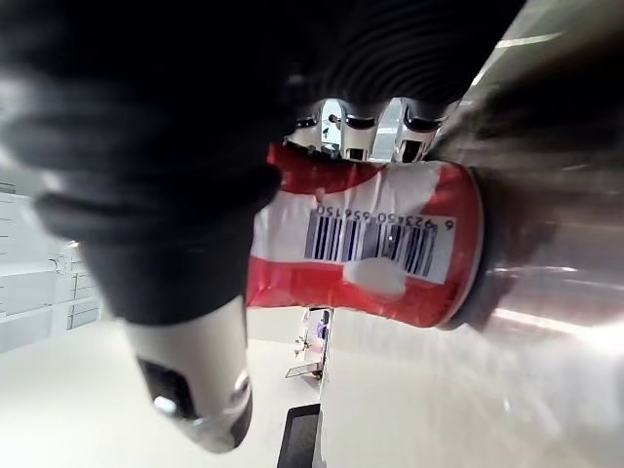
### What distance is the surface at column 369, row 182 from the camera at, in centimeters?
10.8

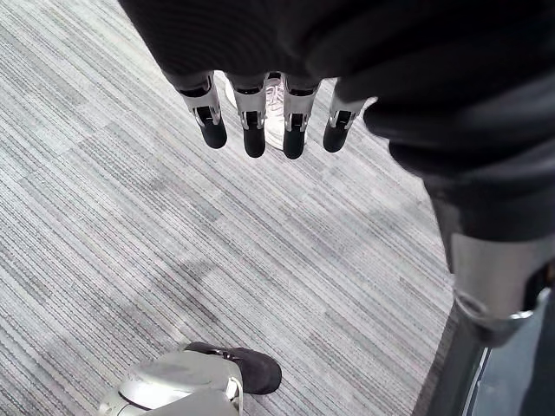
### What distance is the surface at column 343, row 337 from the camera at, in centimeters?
56.6

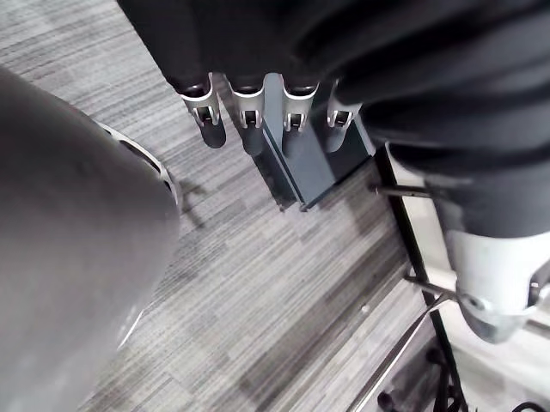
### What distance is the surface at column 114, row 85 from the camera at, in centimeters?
52.8

